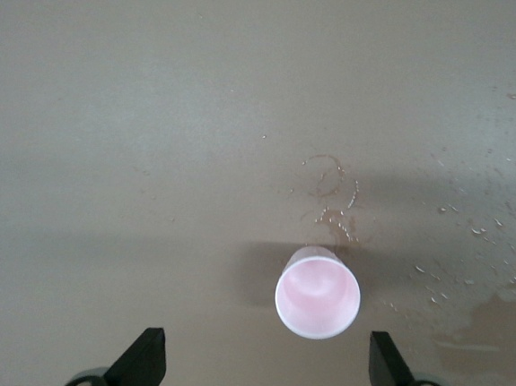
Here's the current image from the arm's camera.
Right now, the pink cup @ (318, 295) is 22.5 cm from the gripper tips.
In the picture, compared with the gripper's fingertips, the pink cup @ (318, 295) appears higher.
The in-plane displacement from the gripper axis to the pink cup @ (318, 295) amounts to 4.1 cm to the right and 4.2 cm down.
